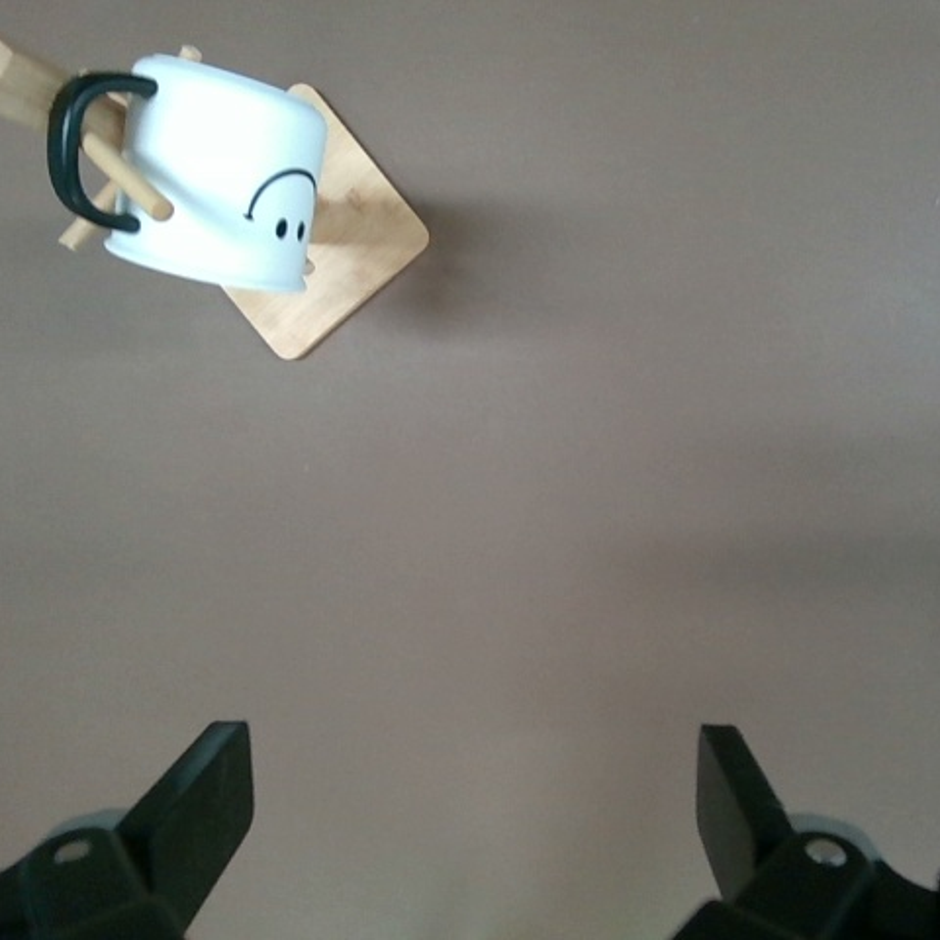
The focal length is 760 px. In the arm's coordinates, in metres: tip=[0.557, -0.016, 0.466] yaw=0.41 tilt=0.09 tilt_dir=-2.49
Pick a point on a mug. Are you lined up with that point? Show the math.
Mug: at (206, 171)
Going straight down, the gripper lands at: (558, 491)
Gap right in the image ≈ -0.134 m
Gap up in the image ≈ 0.177 m
Image right, in the arm's axes = (cos(yaw), sin(yaw)) = (cos(0.41), sin(0.41)) = (0.917, 0.399)
Image up, in the arm's axes = (-sin(yaw), cos(yaw)) = (-0.399, 0.917)
Move = gap right × image right + gap up × image up = -0.134 × (0.917, 0.399) + 0.177 × (-0.399, 0.917) = (-0.194, 0.109) m
Goal = tip + move = (0.557, -0.016) + (-0.194, 0.109) = (0.363, 0.093) m
Distance to move = √((-0.194)² + 0.109²) = 0.223 m
Lined up (within 0.02 m)? 0.223 ≥ 0.02, so no
